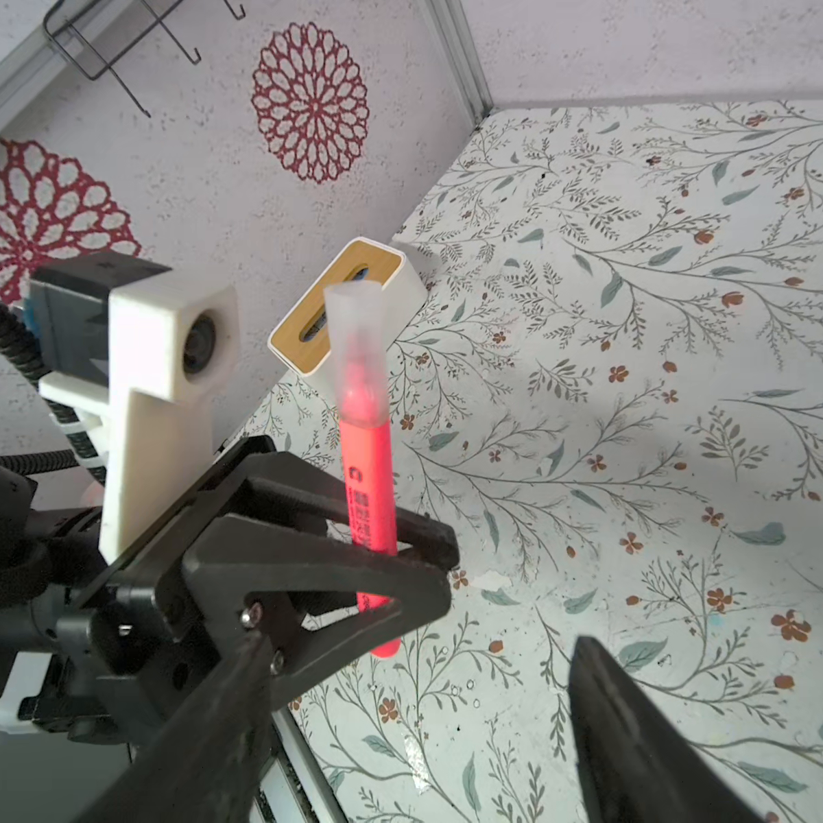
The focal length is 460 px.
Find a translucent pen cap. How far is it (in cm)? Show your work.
Location: (353, 301)
Edges: (352, 282), (365, 427)
Span in pixels = √((365 − 352)² + (427 − 282)²) = 146 px
Physical span ≈ 3.7 cm
Distance = focal length × physical span ÷ span in pixels = 460 × 3.7 ÷ 146 = 11.7 cm
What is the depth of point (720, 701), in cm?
26.5
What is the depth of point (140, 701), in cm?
13.4
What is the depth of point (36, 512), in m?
0.195
